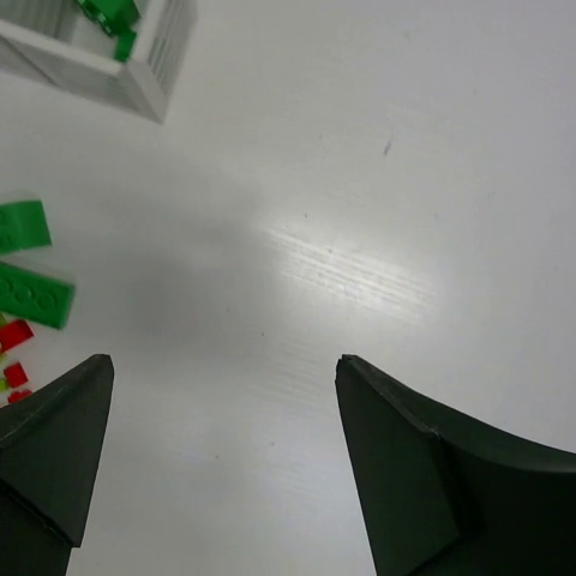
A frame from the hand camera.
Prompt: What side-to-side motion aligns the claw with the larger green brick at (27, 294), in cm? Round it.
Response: 14 centimeters left.

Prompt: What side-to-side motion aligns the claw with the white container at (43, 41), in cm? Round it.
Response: 8 centimeters left.

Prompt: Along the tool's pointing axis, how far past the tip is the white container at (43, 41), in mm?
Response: Approximately 143 millimeters.

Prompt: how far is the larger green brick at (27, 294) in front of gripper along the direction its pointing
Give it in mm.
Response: Approximately 130 millimeters.

